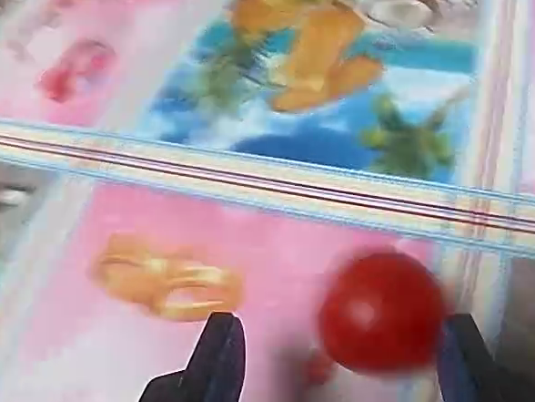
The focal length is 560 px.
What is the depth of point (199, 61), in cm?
23.5
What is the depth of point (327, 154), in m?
0.19
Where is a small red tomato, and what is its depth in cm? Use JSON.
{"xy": [381, 312], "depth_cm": 13.1}
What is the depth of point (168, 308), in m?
0.16
